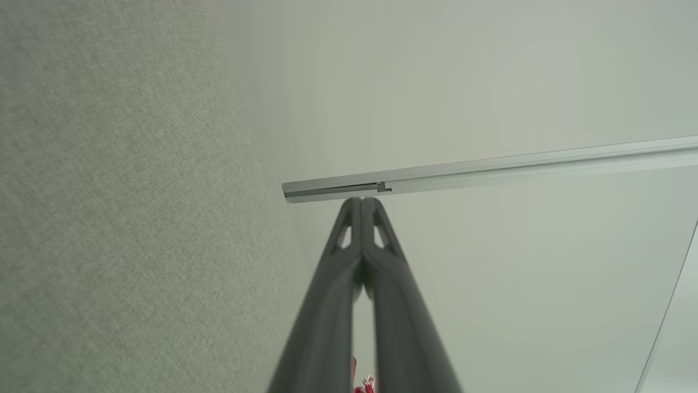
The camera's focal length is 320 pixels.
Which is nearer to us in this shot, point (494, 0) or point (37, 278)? Point (494, 0) and point (37, 278) differ in depth, and the closer of them is point (37, 278).
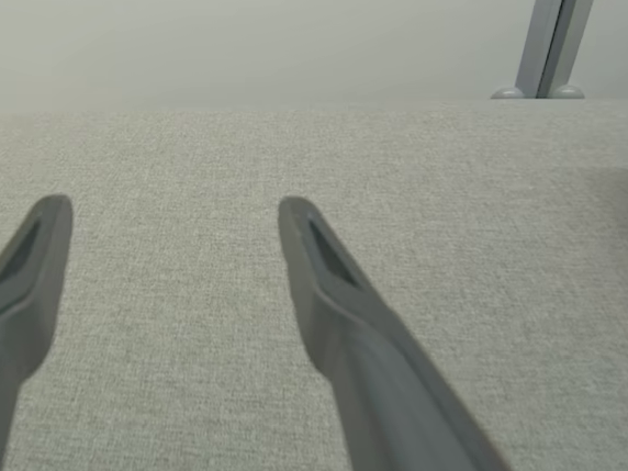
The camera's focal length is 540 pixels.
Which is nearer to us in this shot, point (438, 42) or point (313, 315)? Point (438, 42) and point (313, 315) differ in depth, and the closer of them is point (313, 315).
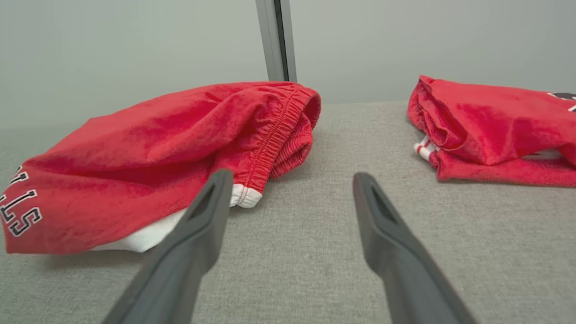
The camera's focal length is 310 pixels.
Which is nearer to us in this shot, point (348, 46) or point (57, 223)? Point (348, 46) and point (57, 223) differ in depth, and the closer of them is point (57, 223).
